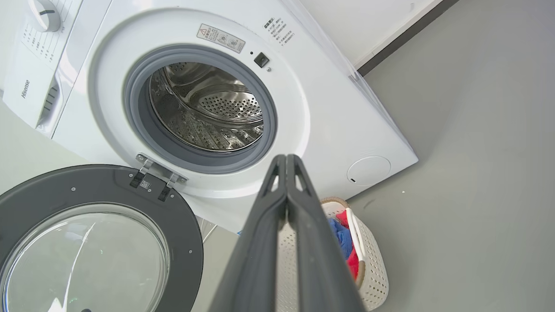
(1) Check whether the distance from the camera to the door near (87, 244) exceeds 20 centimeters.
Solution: Yes.
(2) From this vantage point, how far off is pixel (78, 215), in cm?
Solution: I'd estimate 48.8 centimeters.
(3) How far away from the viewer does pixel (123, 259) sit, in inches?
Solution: That's 20.6 inches.
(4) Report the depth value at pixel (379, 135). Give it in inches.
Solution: 20.8 inches.
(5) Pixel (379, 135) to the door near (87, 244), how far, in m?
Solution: 0.675 meters
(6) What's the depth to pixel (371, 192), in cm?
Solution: Depth: 67.8 centimeters.
